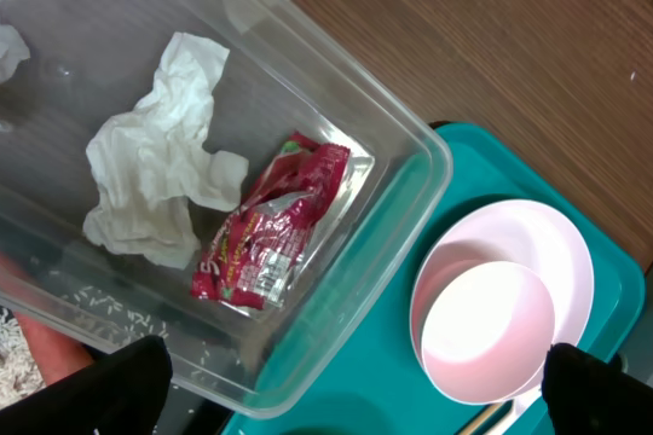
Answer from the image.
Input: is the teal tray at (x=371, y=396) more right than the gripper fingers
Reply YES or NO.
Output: YES
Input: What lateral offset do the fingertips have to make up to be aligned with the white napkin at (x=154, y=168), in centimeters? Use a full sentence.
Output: The left/right gap between the gripper fingers and the white napkin at (x=154, y=168) measures 12.6 cm to the left.
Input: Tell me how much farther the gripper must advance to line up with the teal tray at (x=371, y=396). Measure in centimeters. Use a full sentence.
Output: The forward offset of the teal tray at (x=371, y=396) from the gripper's fingertips along the tool axis is 17.0 cm.
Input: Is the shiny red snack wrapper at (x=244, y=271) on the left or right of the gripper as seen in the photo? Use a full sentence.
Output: In the photo, the shiny red snack wrapper at (x=244, y=271) is found to the left of the gripper.
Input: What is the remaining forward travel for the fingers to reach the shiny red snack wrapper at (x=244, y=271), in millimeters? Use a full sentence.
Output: Looking down the gripper's axis, the fingertips are behind the shiny red snack wrapper at (x=244, y=271) by 142 mm.
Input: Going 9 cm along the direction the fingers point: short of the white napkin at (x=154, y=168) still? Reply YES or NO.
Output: YES
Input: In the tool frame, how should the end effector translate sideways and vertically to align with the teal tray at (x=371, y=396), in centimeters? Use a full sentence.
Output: To line the gripper up with the teal tray at (x=371, y=396) in its own frame, it should move 1.3 cm to the right and 22.1 cm down.
